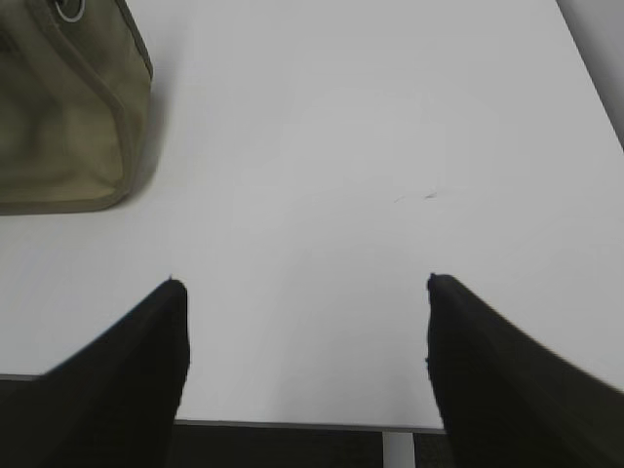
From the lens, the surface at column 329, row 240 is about 0.360 meters away.
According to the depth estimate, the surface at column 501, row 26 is 0.503 meters from the camera.
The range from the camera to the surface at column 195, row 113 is 0.438 meters.
